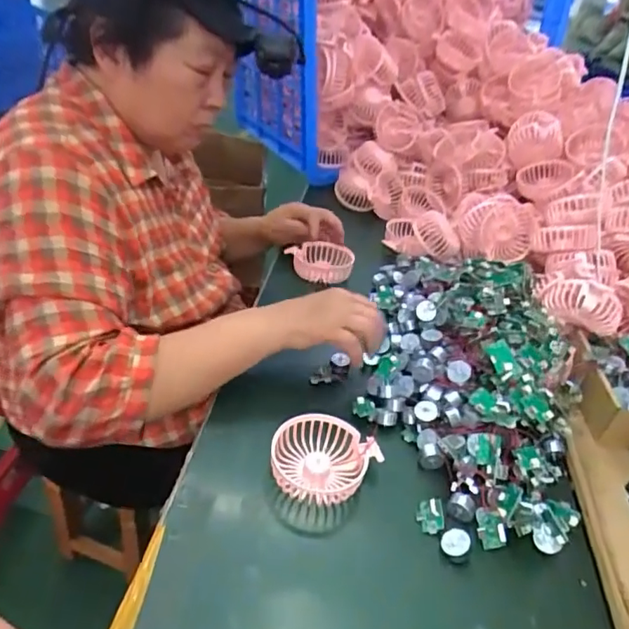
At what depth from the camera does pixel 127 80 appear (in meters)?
0.608

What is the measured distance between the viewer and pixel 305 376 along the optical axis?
0.620 m

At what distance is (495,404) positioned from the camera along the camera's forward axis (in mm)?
523

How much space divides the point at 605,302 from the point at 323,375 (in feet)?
1.099

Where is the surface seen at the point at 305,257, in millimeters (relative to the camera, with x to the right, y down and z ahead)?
(-15, -88, 822)

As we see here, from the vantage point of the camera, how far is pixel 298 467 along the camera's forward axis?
1.647ft

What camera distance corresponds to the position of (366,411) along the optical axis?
0.577m

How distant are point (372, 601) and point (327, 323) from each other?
0.846 ft

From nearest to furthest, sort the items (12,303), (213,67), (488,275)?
(12,303)
(213,67)
(488,275)

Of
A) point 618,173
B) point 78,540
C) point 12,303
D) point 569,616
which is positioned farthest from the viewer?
point 78,540

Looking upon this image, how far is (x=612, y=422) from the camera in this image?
1.789 feet

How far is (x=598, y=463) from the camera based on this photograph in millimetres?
551

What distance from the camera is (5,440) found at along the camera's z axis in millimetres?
1265

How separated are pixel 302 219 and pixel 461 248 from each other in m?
0.269

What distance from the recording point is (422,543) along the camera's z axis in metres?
0.469

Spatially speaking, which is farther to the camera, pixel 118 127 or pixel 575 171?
pixel 575 171

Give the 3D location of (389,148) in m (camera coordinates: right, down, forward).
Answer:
(0.151, -0.333, 1.075)

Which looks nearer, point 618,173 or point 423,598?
point 423,598

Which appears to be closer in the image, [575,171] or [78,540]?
[575,171]

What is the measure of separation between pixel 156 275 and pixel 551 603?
534 mm

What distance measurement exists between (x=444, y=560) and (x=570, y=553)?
11.5 centimetres

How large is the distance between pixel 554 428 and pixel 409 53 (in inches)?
30.60

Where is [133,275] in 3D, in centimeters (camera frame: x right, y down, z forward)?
(-21.0, -4.5, 62.0)
